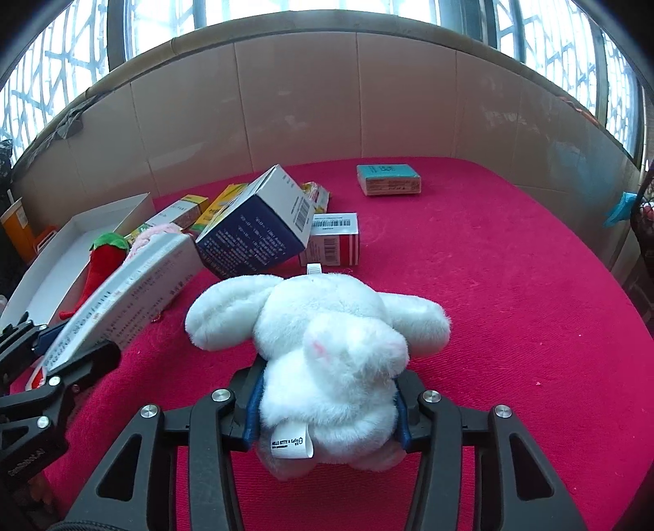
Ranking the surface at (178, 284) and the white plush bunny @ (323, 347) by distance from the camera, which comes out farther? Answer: Farther: the surface at (178, 284)
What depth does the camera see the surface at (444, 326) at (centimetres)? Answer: The surface at (444, 326) sits about 9.8 centimetres away.
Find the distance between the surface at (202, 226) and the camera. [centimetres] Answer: 22.8 centimetres or so.
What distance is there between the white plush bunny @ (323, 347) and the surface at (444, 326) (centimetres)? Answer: Around 5.7 centimetres, point to point.
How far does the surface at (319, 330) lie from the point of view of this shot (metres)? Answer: I'd estimate 0.077 metres.
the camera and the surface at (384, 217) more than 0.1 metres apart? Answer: Yes
